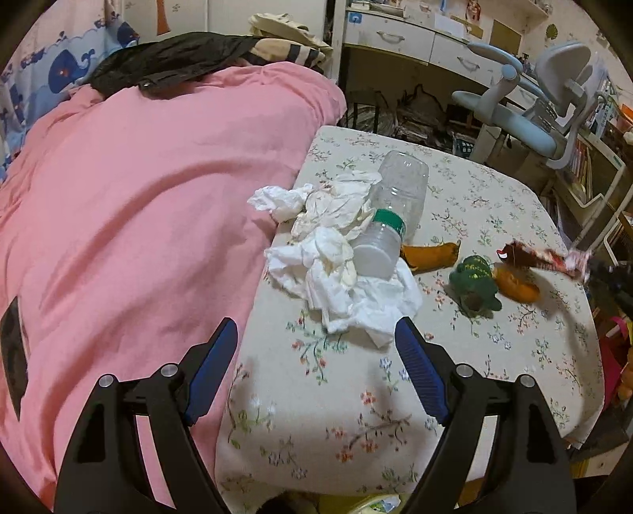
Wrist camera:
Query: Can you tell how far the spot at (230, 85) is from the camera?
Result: ~0.428 m
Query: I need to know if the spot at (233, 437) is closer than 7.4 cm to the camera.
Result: no
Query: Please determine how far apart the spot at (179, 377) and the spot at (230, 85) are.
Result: ~0.581 m
